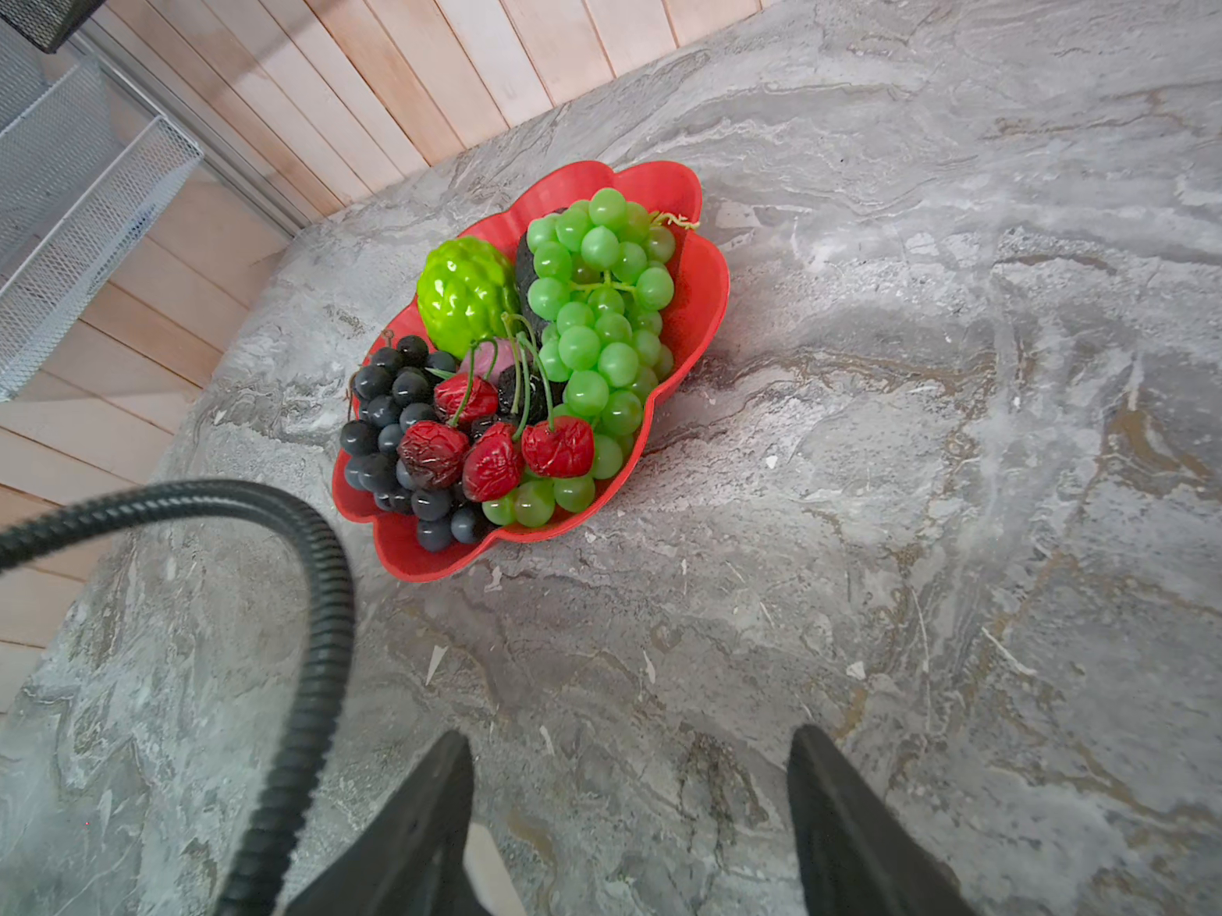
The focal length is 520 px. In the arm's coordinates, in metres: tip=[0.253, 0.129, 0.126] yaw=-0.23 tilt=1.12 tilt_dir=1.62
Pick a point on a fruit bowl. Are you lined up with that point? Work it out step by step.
Fruit bowl: at (662, 186)
Going straight down, the gripper lands at: (781, 788)
Error right in the picture ≈ -0.007 m
Error up in the picture ≈ 0.265 m
Picture right, in the arm's axes = (cos(yaw), sin(yaw)) = (cos(-0.23), sin(-0.23)) = (0.974, -0.228)
Picture up, in the arm's axes = (-sin(yaw), cos(yaw)) = (0.228, 0.974)
Move = error right × picture right + error up × picture up = -0.007 × (0.974, -0.228) + 0.265 × (0.228, 0.974) = (0.054, 0.260) m
Target = tip + move = (0.253, 0.129) + (0.054, 0.260) = (0.307, 0.389) m
Distance to move = √(0.054² + 0.260²) = 0.266 m
Lined up (within 0.02 m)? 0.266 ≥ 0.02, so no
